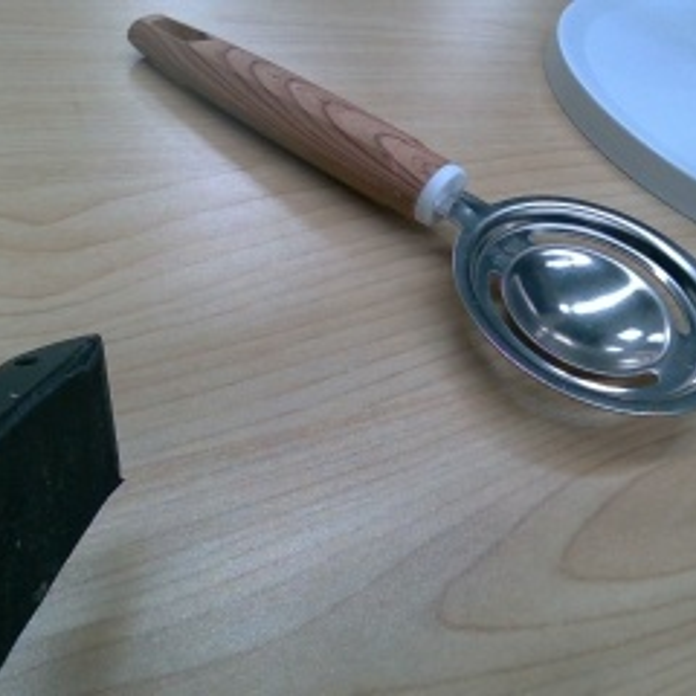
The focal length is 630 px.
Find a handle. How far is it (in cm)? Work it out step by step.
Pixel: (340, 137)
Opposite edges: (279, 139), (310, 84)
Apparent span = √((310 − 279)² + (139 − 84)²) = 63 px
Physical span ≈ 1.8 cm
Depth = focal length × physical span / apparent span = 630 × 1.8 / 63 = 18.0 cm
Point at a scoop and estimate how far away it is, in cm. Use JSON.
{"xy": [593, 300], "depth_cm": 15.5}
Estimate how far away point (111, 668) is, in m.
0.097
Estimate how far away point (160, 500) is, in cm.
11.5
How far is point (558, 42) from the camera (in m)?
0.252
